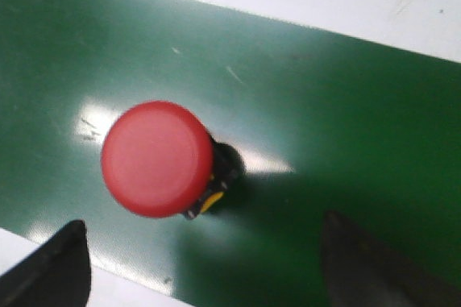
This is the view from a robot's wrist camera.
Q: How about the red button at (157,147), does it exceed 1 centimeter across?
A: Yes
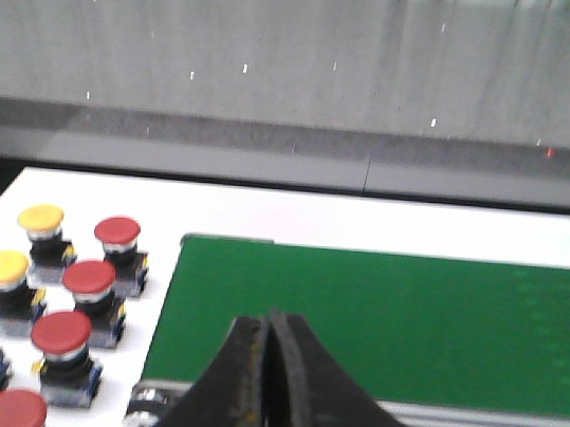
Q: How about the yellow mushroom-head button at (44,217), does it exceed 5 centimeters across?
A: No
